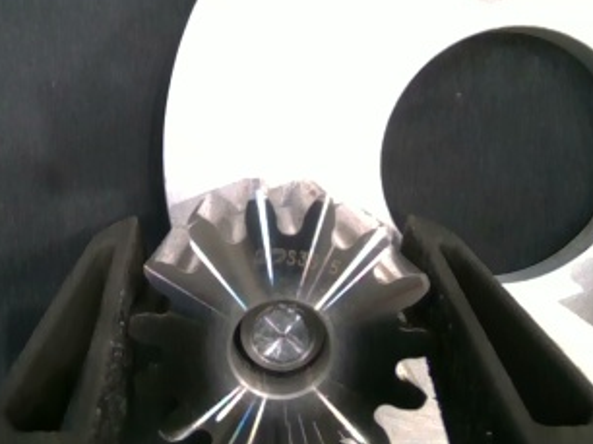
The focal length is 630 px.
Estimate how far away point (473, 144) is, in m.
0.13
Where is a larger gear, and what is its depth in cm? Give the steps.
Position in the image: (287, 282)
Opposite edges: (172, 307), (398, 360)
Size in the image = sqrt((398 - 172)^2 + (360 - 307)^2) = 232 px
Actual size ≈ 3.8 cm
Depth = focal length * actual size / size in the image = 630 * 3.8 / 232 = 10.3 cm
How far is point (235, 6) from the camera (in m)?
0.12
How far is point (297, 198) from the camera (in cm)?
10.6
